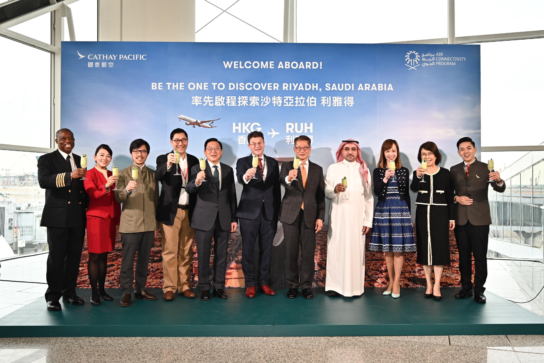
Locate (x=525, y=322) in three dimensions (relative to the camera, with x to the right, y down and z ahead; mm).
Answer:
(2321, 1285, 3258)

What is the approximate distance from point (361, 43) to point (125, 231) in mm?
3771

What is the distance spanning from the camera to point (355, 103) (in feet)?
15.0

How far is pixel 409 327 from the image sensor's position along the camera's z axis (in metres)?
3.19

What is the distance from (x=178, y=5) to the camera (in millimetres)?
5754

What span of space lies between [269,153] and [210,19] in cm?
302

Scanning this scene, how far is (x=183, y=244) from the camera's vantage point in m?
4.00

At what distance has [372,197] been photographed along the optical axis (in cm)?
413

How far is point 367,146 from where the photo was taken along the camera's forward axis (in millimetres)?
4566

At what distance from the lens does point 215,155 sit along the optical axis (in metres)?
3.85

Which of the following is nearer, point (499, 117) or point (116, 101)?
point (116, 101)

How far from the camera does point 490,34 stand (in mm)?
5707

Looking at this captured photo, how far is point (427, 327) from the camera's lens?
3201 mm

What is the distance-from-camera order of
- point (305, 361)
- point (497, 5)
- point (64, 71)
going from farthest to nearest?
point (497, 5)
point (64, 71)
point (305, 361)

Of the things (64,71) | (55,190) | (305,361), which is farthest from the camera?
(64,71)

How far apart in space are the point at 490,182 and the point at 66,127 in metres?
4.99

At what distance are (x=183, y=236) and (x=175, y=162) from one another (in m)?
0.90

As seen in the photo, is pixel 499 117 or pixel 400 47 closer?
pixel 400 47

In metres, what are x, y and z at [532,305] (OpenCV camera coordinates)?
(2.85, 1.36, 3.90)

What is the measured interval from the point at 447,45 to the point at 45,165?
16.2 ft

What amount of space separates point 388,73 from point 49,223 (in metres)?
4.25

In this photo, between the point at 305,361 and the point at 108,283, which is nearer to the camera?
the point at 305,361

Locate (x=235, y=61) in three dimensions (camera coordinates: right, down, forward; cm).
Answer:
(-47, -154, 458)
